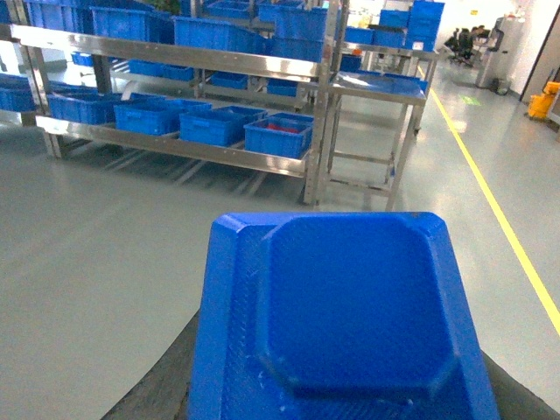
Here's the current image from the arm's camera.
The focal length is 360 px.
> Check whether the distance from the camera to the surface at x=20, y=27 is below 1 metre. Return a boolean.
false
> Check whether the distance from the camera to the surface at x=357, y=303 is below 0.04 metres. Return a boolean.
false
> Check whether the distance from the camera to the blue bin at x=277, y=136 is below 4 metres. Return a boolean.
true
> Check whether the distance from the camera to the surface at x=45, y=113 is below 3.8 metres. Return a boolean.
true
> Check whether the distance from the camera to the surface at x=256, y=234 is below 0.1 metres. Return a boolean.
true
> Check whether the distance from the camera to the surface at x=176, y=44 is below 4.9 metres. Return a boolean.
true
